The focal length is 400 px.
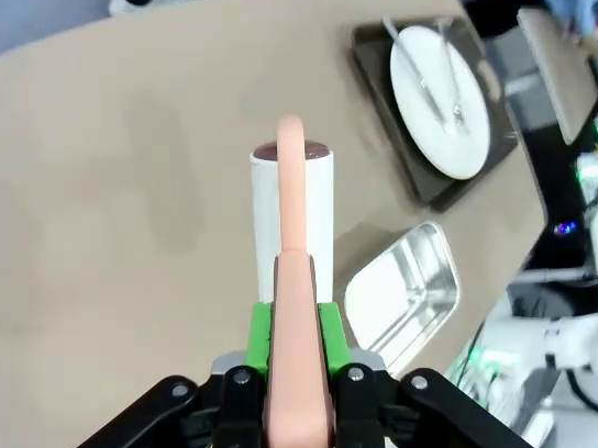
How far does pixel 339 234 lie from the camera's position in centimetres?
46.2

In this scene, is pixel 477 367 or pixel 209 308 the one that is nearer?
pixel 209 308

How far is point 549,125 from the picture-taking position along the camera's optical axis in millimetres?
1506

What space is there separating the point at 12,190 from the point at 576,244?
2689mm

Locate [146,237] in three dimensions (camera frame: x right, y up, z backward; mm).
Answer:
(-136, -12, -338)

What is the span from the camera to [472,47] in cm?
71.2

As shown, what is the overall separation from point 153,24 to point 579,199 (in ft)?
5.887

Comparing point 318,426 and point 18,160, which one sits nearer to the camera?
point 318,426

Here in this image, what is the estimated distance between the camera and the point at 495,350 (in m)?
0.812

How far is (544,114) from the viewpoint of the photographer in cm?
147.1

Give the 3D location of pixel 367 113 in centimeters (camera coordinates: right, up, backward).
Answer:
(9.2, 14.8, -51.6)

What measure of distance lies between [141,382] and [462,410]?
0.304 metres

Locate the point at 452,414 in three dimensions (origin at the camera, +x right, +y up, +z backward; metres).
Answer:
(0.039, -0.049, -0.089)

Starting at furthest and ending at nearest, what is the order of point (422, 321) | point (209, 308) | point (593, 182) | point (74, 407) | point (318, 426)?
1. point (593, 182)
2. point (422, 321)
3. point (209, 308)
4. point (74, 407)
5. point (318, 426)

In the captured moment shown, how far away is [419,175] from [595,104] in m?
2.181

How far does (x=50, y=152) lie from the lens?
29.7cm

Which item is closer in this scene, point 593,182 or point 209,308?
point 209,308

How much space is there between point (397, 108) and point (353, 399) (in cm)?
50.1

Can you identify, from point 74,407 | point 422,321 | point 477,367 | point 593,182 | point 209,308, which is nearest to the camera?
point 74,407

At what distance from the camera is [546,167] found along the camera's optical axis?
156.8 cm

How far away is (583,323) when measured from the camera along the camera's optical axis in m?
0.683

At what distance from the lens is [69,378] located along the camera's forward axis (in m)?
0.280

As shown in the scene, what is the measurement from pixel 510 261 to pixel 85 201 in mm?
717
